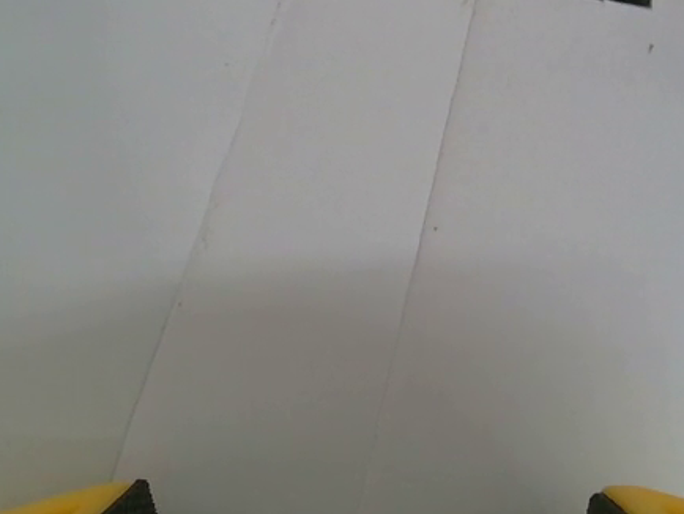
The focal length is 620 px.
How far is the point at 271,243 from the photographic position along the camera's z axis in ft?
0.36

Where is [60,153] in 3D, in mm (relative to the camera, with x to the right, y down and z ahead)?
(-47, -17, 106)

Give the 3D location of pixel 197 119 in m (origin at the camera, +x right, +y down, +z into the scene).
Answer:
(-0.026, -0.025, 0.116)

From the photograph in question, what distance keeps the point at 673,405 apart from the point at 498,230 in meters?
0.04

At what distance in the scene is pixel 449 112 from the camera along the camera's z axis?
4.93 inches

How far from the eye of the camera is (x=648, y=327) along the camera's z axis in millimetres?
111

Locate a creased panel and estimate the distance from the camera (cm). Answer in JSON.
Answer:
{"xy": [338, 268], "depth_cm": 11.2}

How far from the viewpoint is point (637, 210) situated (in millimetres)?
119

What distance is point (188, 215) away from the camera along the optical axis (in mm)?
109

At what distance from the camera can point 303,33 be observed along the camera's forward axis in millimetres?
128

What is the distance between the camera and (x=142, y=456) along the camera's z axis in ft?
0.31

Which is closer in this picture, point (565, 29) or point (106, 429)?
point (106, 429)

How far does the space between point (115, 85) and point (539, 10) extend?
0.295 ft

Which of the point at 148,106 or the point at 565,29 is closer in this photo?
the point at 148,106

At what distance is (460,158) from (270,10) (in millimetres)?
50

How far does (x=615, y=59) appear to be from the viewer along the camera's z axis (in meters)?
0.13
